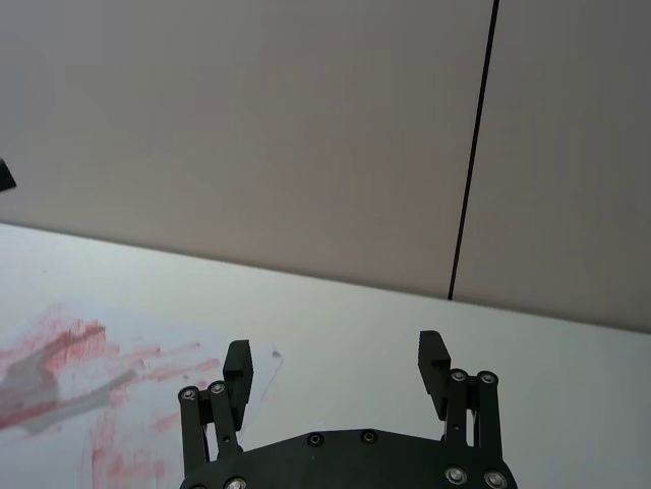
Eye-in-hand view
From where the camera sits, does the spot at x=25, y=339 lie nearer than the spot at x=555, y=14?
nope
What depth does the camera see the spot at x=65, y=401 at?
353 mm
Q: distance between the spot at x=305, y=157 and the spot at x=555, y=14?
274 mm
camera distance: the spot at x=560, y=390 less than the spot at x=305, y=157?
yep
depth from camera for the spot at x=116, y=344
410 mm
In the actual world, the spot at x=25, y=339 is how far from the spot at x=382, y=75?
462 mm
